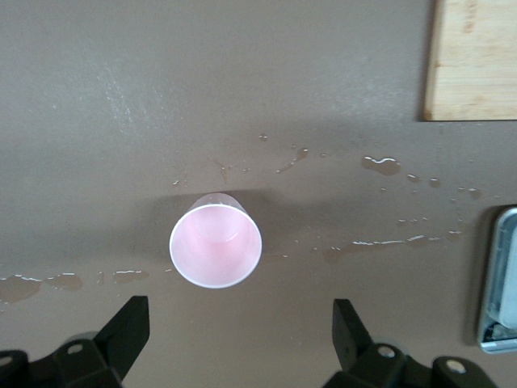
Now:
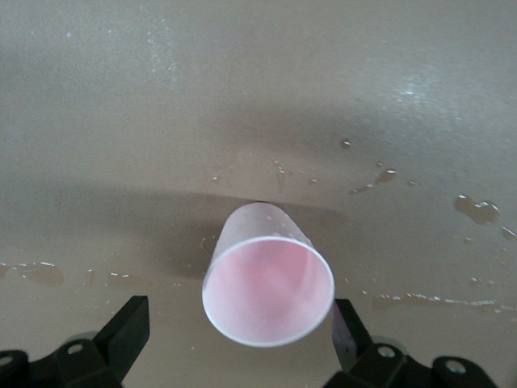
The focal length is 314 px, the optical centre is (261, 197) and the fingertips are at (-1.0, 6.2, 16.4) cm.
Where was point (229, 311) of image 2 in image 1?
[198, 270]
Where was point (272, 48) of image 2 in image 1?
[193, 83]
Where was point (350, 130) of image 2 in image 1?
[264, 127]
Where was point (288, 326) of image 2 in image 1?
[240, 270]
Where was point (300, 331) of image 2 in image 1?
[247, 271]
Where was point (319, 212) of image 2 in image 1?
[259, 192]
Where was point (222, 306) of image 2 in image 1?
[192, 266]
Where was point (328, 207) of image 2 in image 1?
[265, 186]
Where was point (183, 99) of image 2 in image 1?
[140, 132]
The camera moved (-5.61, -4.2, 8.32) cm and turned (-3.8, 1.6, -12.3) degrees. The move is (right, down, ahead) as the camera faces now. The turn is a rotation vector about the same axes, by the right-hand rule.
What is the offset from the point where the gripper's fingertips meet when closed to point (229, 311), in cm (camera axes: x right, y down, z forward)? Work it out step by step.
Same point in image 1: (198, 270)
Lens distortion: small
Without the rotation = (198, 270) rotated by (3.8, -1.6, 12.3) degrees = (178, 233)
Disparity in y = 233 - 311 = -78 px
Pixels from centre = 233 - 197 = 36 px
Depth = (focal length * move down - pixels from centre * move ahead) / disparity = (314 * (-4.2) - 36 * 8.32) / (-78) = (-1318.8 - 299.52) / (-78) = -1618.32 / (-78) = 20.7 cm
Right of the camera = (x - centre x) * depth / focal length = (229 - 261) * 20.7 / 314 = -2.1 cm
Down from the camera = (y - centre y) * depth / focal length = (311 - 197) * 20.7 / 314 = 7.5 cm
From the fingertips = (right, down, depth) - fingertips = (-2.1, 7.5, 20.7) - (-1.0, 6.2, 16.4) = (-1.1, 1.3, 4.3) cm
Between the fingers? no
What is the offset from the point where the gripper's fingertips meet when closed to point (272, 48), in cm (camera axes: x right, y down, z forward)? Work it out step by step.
Same point in image 1: (193, 83)
Lens distortion: small
Without the rotation = (193, 83) rotated by (3.8, -1.6, 12.3) degrees = (211, 45)
Disparity in x = 211 - 272 = -61 px
Pixels from centre = 211 - 261 = -50 px
Depth = (focal length * move right - pixels from centre * move ahead) / disparity = (314 * (-5.61) - (-50) * 8.32) / (-61) = (-1761.54 - (-416)) / (-61) = -1345.54 / (-61) = 22.1 cm
Right of the camera = (x - centre x) * depth / focal length = (272 - 261) * 22.1 / 314 = 0.8 cm
Down from the camera = (y - centre y) * depth / focal length = (48 - 197) * 22.1 / 314 = -10.5 cm
From the fingertips = (right, down, depth) - fingertips = (0.8, -10.5, 22.1) - (-1.0, 6.2, 16.4) = (1.8, -16.7, 5.7) cm
Between the fingers? no
